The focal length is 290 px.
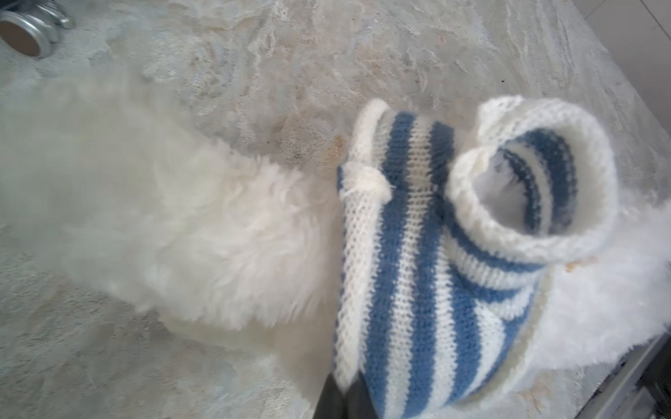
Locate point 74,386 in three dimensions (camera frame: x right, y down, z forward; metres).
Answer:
(-0.161, 0.102, 0.176)

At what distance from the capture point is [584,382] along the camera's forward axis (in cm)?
27.0

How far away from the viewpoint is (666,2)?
0.464 m

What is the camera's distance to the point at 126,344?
0.621ft

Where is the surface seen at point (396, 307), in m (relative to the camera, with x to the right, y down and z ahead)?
(0.018, 0.027, 0.083)

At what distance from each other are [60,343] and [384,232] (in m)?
0.222

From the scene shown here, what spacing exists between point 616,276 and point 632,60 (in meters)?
0.634

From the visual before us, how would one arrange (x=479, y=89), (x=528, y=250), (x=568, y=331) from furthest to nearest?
(x=479, y=89), (x=568, y=331), (x=528, y=250)

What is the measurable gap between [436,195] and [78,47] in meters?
0.317

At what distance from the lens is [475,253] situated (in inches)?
3.20

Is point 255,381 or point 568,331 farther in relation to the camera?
point 255,381

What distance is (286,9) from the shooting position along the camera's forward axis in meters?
0.325

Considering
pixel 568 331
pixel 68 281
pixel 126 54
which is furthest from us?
pixel 126 54

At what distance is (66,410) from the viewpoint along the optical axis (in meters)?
0.171

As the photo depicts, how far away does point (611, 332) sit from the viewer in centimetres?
12.1

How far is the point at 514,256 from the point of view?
0.253 feet

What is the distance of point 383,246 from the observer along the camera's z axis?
0.286 feet

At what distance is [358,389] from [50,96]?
0.987 feet

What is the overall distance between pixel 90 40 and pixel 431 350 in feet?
1.114

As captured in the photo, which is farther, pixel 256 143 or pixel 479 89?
pixel 479 89

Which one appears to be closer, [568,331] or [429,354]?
[429,354]

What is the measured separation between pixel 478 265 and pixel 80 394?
0.781ft

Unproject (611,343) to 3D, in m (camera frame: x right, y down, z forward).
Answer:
(0.126, 0.057, 0.123)
